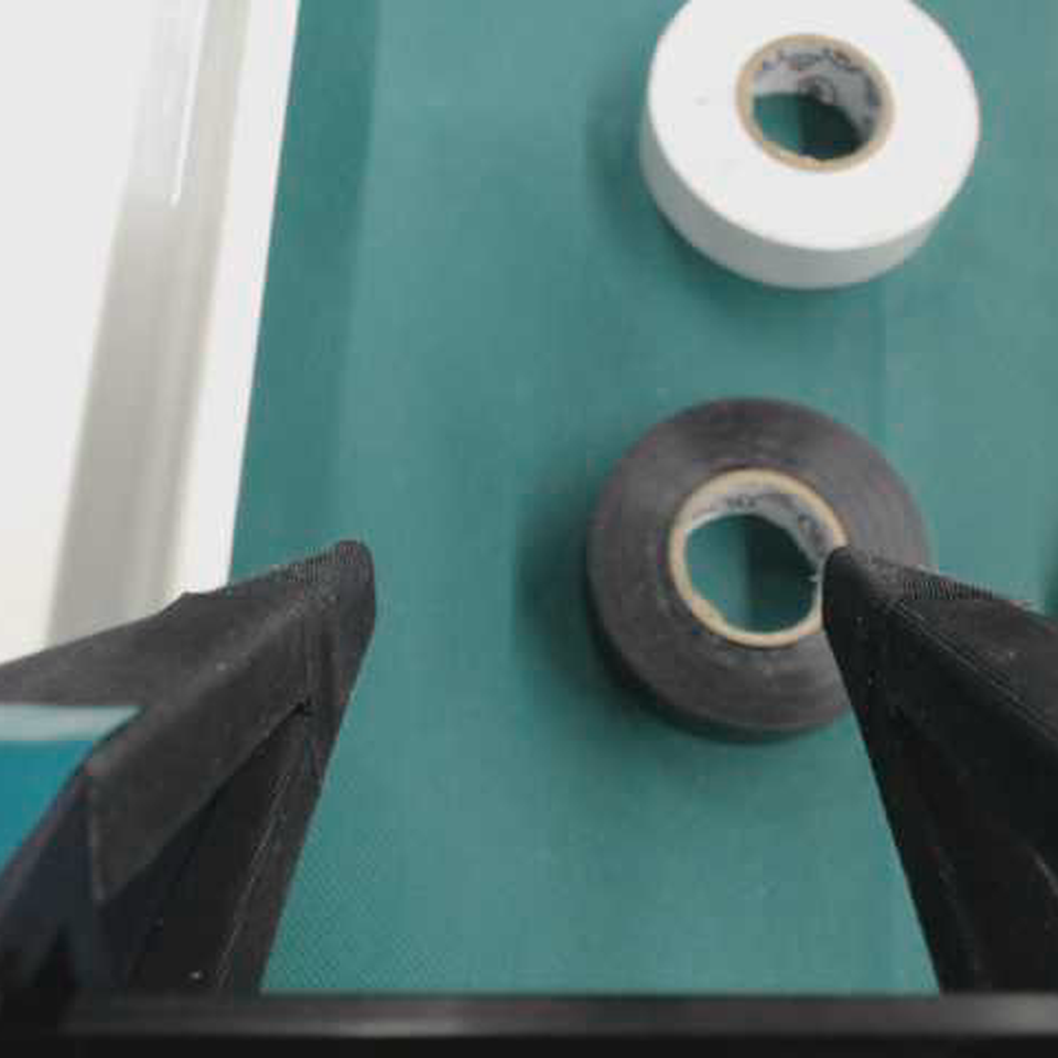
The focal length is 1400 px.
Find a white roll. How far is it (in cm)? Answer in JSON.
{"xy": [785, 219], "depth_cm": 30.6}
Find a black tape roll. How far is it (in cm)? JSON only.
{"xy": [774, 461], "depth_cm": 28.7}
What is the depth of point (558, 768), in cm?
28.0
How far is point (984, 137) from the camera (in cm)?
33.9
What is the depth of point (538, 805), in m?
0.28
